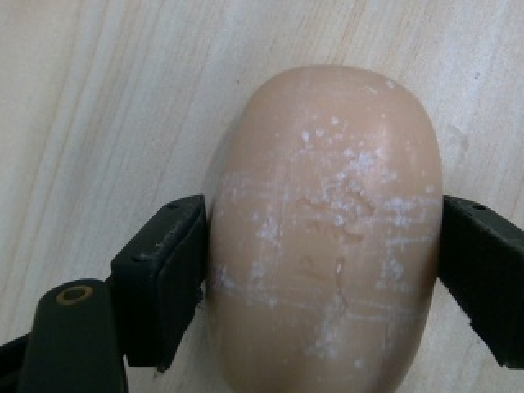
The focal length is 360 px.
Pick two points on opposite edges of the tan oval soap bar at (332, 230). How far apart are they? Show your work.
Real size ~ 5.3 cm
Edges: (211, 225), (440, 235)
Apparent size = sqrt((440 - 211)**2 + (235 - 225)**2) = 229 px
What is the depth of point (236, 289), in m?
0.08
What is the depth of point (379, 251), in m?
0.07
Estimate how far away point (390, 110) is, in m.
0.08
